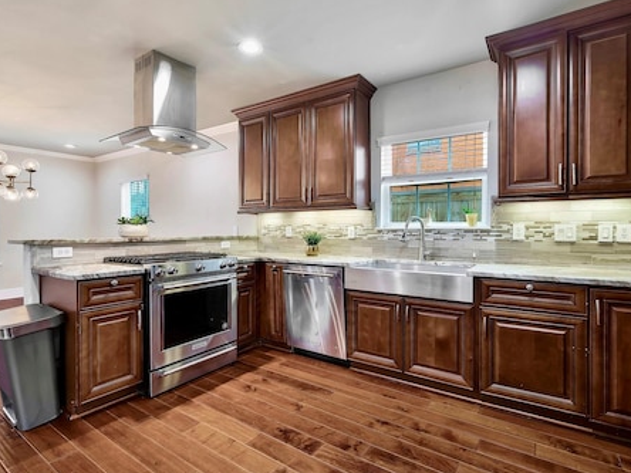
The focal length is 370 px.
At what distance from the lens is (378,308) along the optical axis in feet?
9.48

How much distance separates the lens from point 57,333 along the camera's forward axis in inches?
93.3

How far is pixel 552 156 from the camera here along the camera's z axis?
2443 mm

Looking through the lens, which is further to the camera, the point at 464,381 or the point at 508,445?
the point at 464,381

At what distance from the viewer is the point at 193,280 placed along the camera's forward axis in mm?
2857

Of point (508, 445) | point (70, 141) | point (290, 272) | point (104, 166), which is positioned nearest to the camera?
point (508, 445)

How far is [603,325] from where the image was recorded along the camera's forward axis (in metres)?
2.10

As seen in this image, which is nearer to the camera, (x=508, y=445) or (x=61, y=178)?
(x=508, y=445)

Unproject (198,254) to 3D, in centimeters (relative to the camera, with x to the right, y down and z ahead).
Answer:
(-106, 16, 330)

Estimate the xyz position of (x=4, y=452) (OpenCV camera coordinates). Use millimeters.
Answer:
(-1669, 1157, 1973)

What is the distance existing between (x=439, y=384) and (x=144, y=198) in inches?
224

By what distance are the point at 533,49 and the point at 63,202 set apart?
25.0 ft

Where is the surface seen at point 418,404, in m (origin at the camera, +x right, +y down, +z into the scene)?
(0.70, 1.13, 2.51)

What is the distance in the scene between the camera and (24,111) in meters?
4.35

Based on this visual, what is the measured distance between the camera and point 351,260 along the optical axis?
331 cm

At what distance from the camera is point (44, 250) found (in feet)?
8.28

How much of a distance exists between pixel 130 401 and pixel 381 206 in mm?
2621

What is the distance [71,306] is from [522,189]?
3.08 m

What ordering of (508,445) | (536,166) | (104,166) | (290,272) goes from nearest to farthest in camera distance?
(508,445)
(536,166)
(290,272)
(104,166)

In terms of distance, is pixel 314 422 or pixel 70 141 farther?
pixel 70 141

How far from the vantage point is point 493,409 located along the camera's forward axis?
243cm

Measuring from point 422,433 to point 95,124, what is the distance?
5.28 metres

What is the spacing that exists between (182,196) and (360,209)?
3217 mm
